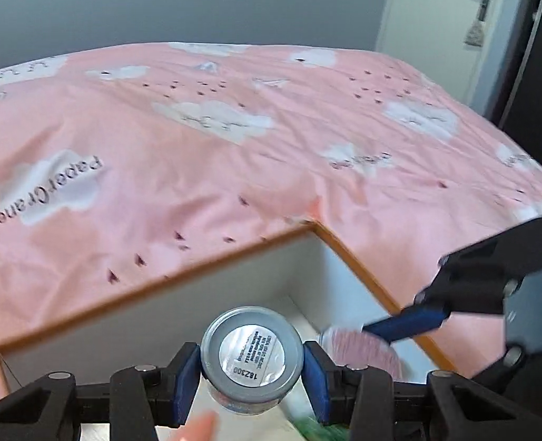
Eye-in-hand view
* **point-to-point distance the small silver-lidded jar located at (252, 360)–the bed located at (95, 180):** 44.0 cm
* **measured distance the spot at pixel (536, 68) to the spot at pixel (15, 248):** 235.6 cm
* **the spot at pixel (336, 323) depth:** 38.2 cm
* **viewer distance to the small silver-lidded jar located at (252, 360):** 13.8 cm
